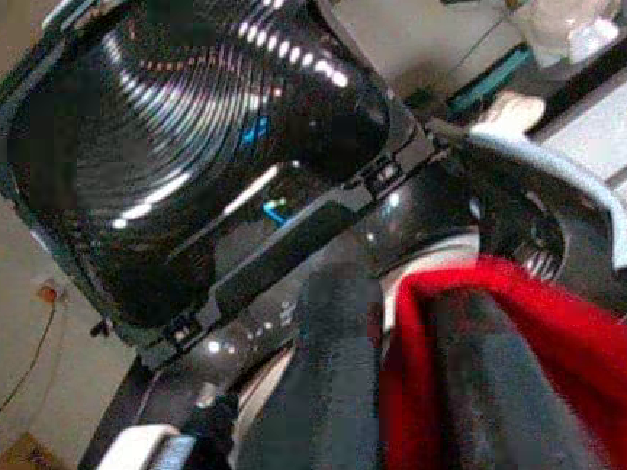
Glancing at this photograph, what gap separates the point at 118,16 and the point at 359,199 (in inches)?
13.78

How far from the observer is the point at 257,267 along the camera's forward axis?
0.700 m

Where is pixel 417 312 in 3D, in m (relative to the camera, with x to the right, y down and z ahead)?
(0.016, 0.012, 0.087)

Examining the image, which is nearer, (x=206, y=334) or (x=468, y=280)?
(x=468, y=280)

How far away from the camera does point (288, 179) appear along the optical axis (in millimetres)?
682

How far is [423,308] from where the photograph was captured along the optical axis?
0.088m

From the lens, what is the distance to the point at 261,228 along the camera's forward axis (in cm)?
69.6

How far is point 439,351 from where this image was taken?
7.6 cm

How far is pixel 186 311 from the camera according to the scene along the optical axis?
2.333 feet

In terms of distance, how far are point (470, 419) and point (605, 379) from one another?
39 mm

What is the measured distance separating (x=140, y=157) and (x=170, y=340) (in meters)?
0.220

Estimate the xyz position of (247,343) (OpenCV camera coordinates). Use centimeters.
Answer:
(-7.8, 12.7, 68.6)

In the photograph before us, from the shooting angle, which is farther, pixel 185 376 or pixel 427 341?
pixel 185 376

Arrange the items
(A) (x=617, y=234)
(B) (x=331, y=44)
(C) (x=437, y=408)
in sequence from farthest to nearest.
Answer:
(B) (x=331, y=44) > (A) (x=617, y=234) > (C) (x=437, y=408)

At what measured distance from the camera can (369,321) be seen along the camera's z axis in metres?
0.079

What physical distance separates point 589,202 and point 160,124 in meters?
0.482

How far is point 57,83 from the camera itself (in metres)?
0.719

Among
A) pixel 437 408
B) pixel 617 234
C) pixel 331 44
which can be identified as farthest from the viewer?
pixel 331 44

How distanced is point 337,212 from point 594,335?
1.951 ft

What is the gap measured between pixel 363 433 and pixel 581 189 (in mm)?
423

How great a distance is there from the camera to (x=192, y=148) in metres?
0.691

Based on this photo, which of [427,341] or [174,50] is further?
[174,50]

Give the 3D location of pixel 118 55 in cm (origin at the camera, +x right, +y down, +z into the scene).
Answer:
(-22.5, -20.6, 70.0)
